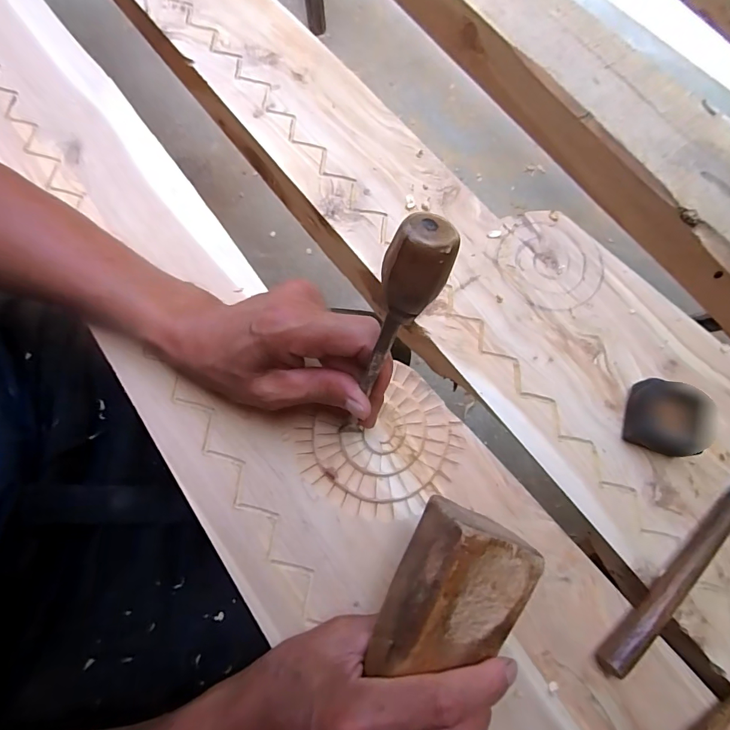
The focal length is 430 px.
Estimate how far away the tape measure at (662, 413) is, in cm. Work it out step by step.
Opposite edges: (623, 419), (713, 419)
Real size ≈ 6.9 cm
Size in pixels = 713 − 623 = 90 px
Distance from the camera = focal length × real size / size in pixels = 430 × 6.9 / 90 = 33.0 cm
